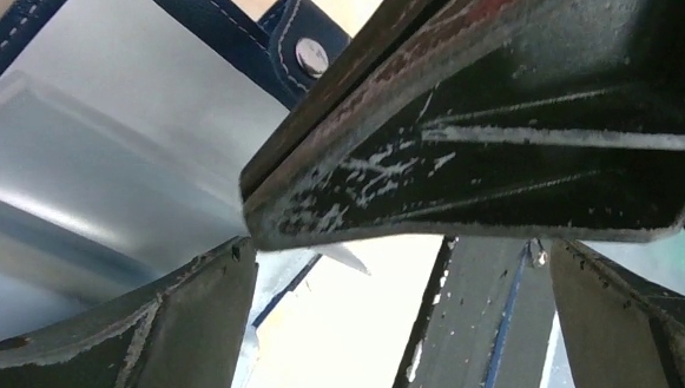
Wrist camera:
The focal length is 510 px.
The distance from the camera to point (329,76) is 8cm.
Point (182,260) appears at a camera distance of 16cm.
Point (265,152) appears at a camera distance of 9cm.
